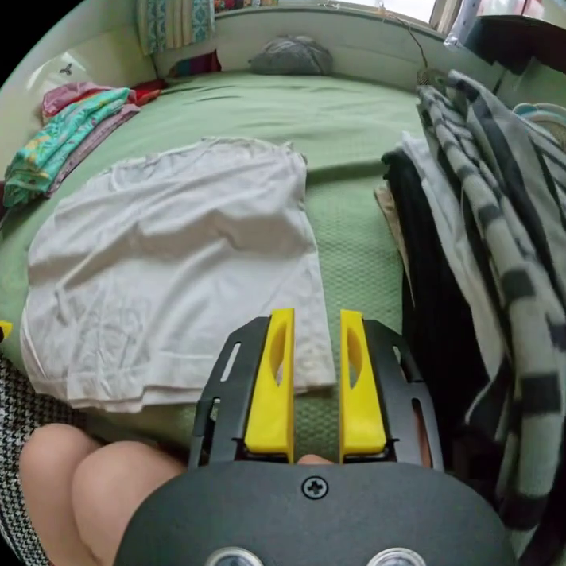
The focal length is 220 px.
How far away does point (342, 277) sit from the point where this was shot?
218mm.
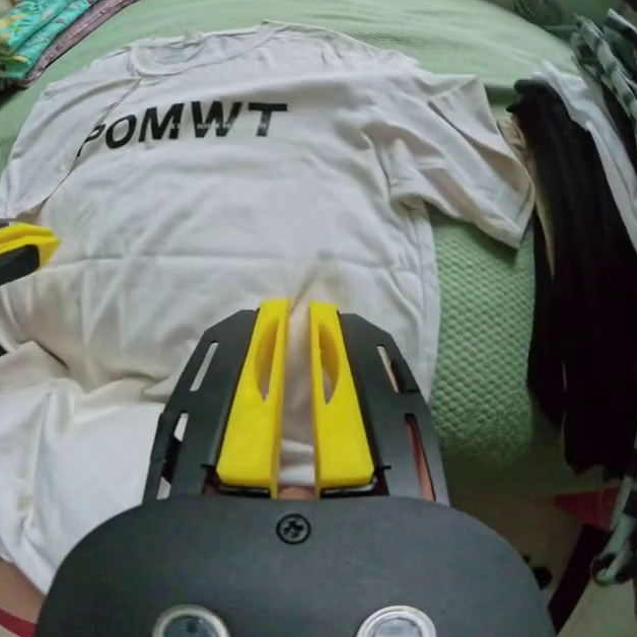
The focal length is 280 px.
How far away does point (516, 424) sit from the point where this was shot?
167mm.
